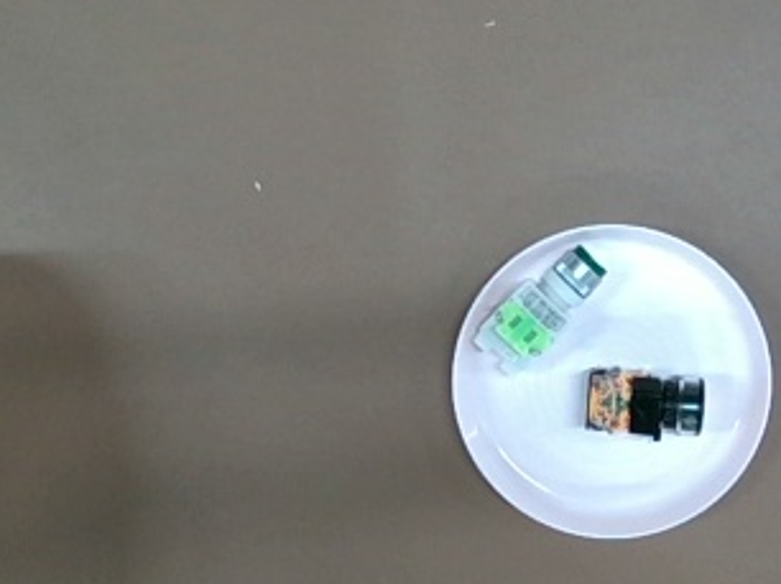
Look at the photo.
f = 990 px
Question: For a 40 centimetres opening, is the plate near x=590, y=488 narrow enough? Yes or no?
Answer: Yes

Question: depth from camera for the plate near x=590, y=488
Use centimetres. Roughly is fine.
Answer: 60 centimetres from the camera.

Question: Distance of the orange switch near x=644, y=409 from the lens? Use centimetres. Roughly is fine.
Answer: About 57 centimetres.

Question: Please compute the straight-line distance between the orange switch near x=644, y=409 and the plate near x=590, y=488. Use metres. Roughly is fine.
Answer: Around 0.07 metres.

